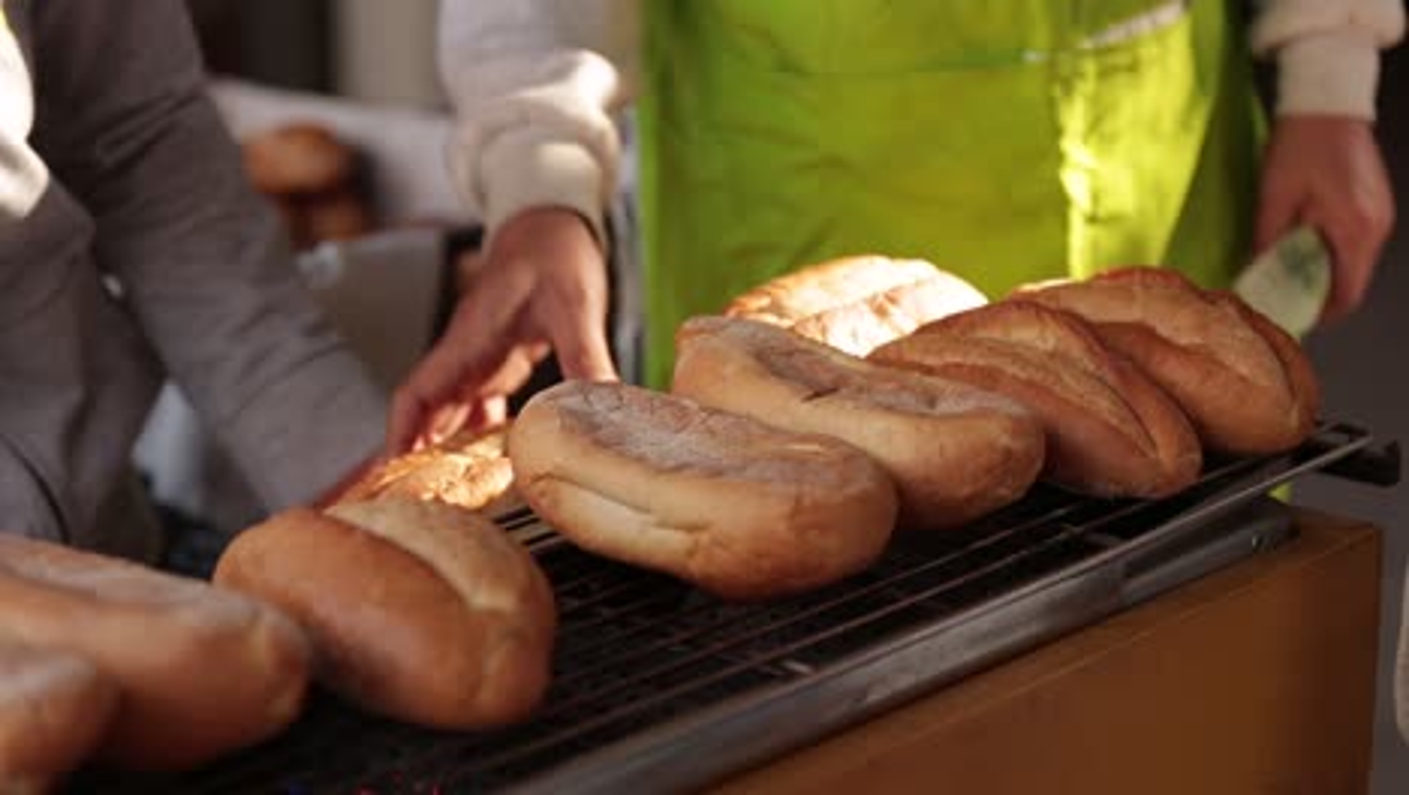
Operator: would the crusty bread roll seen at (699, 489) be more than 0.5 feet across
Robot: no
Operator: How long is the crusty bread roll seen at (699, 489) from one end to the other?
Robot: 0.6 feet
